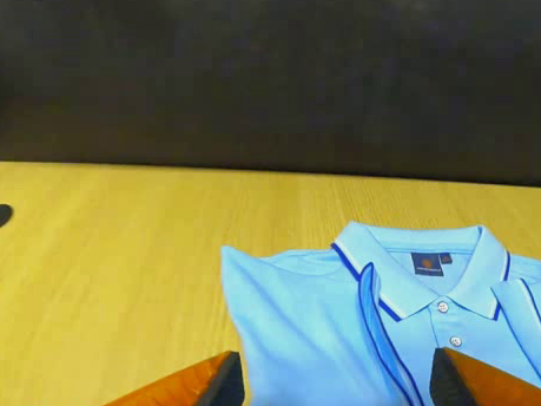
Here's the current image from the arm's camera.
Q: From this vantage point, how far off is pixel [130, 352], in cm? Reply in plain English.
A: Pixel [130, 352] appears at a camera distance of 21.2 centimetres.
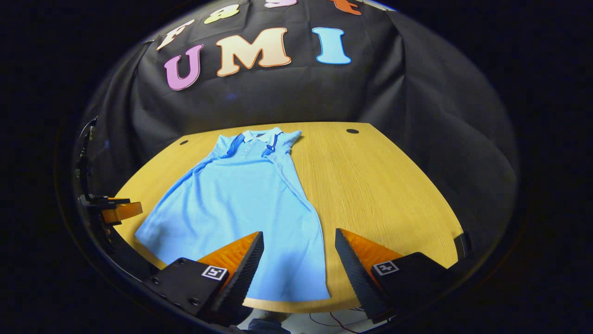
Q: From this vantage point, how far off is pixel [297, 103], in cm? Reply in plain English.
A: Pixel [297, 103] appears at a camera distance of 63.9 centimetres.
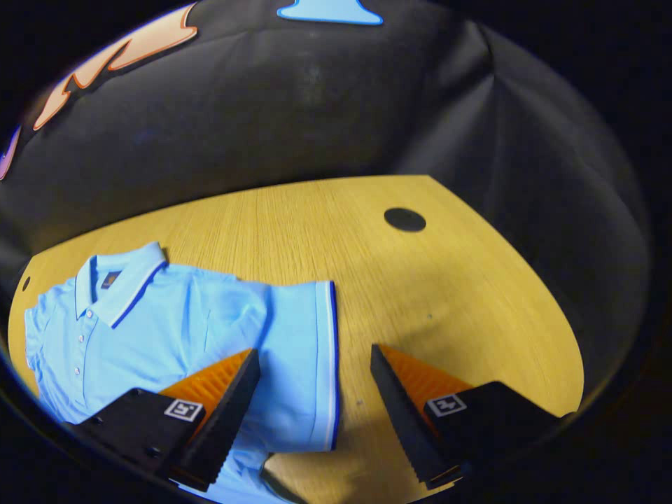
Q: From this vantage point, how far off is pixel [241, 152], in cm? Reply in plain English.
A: Pixel [241, 152] appears at a camera distance of 27.5 centimetres.
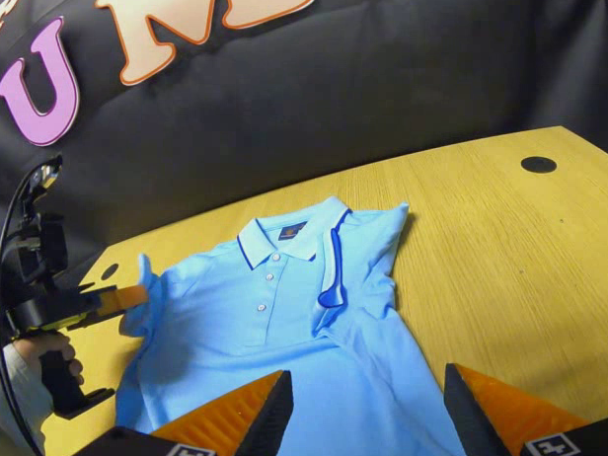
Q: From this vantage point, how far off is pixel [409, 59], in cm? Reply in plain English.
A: Pixel [409, 59] appears at a camera distance of 42.0 centimetres.
